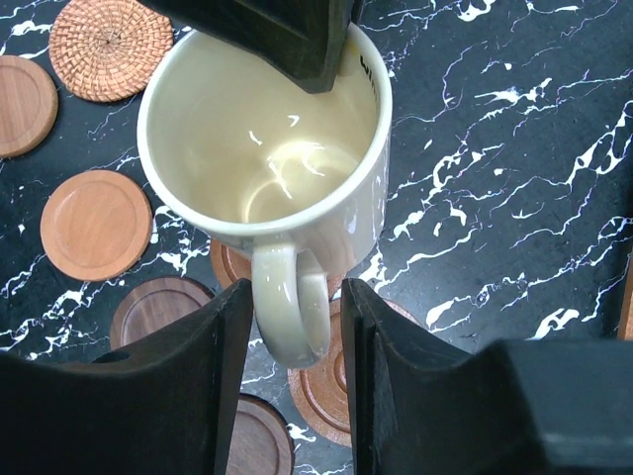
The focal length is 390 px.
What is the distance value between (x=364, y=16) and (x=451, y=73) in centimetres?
8.9

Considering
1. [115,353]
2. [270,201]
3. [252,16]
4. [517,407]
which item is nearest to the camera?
[517,407]

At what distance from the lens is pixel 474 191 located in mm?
307

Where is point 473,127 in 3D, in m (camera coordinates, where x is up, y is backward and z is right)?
(0.092, -0.313, 0.126)

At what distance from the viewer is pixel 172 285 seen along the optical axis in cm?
30.0

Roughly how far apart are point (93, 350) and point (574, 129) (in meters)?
0.42

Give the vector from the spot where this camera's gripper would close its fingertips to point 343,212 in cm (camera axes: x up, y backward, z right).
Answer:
(2.5, 3.4, 1.6)

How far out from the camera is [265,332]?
4.66 inches

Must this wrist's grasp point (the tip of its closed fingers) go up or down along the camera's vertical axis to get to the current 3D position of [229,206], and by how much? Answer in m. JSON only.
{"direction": "up", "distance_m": 0.033}

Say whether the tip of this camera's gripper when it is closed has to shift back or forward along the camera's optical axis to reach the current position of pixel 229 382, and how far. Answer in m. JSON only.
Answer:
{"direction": "back", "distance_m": 0.044}

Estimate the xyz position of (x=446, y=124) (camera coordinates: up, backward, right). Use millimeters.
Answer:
(95, -314, 105)

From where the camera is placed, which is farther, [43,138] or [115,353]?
[43,138]

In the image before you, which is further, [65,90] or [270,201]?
[65,90]

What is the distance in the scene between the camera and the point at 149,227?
1.013 feet

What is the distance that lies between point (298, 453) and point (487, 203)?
0.788 ft

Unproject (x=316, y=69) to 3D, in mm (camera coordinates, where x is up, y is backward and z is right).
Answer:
(58, -132, 0)

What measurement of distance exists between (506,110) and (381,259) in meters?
0.16

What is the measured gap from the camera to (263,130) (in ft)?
0.58

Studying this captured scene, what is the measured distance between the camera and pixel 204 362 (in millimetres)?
78

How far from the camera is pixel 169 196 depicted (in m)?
0.12

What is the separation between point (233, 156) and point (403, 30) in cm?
23.4

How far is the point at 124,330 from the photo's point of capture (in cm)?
29.8

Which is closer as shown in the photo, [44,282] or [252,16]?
[252,16]

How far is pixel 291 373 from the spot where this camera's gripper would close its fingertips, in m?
0.16

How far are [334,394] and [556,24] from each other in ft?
1.15

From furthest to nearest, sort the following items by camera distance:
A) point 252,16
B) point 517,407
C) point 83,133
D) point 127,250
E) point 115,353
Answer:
point 83,133
point 127,250
point 252,16
point 115,353
point 517,407

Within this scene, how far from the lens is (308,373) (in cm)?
28.6
